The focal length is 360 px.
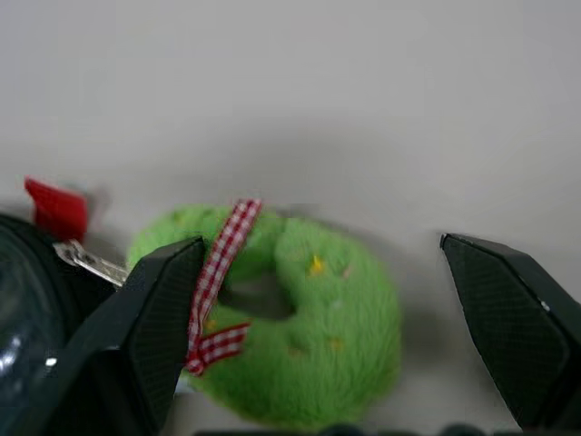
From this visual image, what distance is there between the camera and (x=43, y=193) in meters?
0.134

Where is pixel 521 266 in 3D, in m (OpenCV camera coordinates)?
(0.049, 0.010, 0.073)

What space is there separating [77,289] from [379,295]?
91 mm

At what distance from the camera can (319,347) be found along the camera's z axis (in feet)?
0.294

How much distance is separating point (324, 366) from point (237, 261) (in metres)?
0.036

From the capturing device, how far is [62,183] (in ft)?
0.495

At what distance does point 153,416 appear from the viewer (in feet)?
0.215

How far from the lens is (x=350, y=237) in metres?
0.120

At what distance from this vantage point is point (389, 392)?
0.311 ft

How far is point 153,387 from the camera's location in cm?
6.6

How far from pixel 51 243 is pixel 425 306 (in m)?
0.122

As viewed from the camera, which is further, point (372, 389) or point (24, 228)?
point (24, 228)

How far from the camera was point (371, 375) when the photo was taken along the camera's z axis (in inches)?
3.47

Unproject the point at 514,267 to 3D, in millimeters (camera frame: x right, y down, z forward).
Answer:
(47, 10, 73)

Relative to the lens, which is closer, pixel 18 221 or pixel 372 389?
pixel 372 389

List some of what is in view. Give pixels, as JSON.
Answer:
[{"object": "small fluffy green ring", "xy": [300, 308]}]
